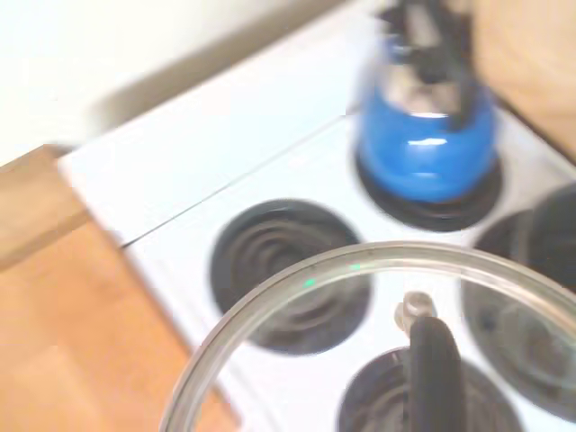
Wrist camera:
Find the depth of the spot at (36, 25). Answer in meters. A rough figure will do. 0.56 meters
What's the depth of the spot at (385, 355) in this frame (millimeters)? 560 millimeters
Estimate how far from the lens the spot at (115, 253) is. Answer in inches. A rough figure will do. 23 inches
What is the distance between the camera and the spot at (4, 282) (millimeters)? 574 millimeters
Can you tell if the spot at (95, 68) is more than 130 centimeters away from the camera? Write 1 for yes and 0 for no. 0
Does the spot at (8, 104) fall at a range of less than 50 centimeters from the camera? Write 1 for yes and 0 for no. 0
